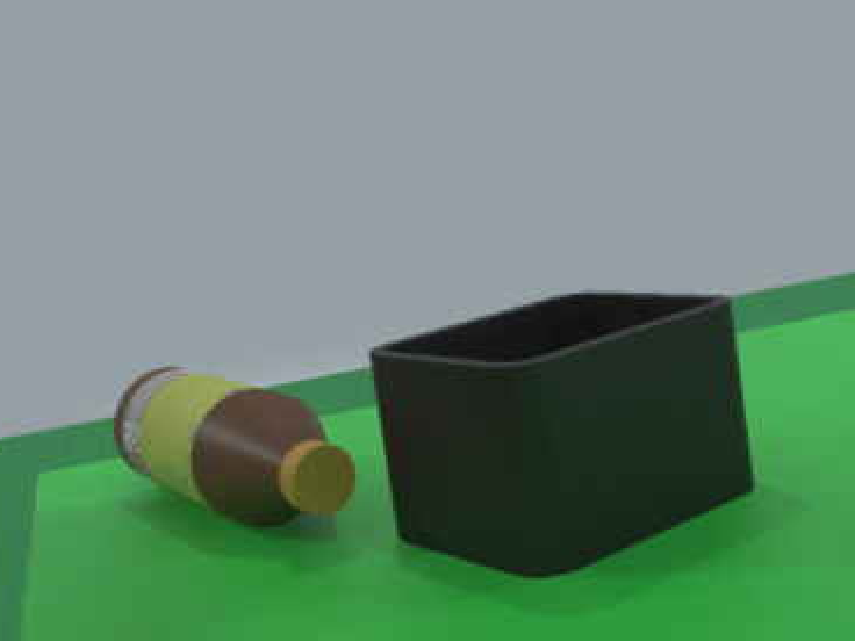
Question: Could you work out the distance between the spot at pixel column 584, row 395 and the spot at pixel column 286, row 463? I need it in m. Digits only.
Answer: 0.134

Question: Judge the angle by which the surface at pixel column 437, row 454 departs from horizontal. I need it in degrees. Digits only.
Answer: 90

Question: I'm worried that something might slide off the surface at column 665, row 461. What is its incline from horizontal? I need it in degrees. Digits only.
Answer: 90

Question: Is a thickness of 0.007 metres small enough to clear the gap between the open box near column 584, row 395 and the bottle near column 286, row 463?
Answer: Yes

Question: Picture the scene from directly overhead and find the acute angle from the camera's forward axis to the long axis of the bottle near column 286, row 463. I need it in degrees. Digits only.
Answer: 31

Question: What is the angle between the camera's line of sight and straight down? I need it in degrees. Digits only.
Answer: 81

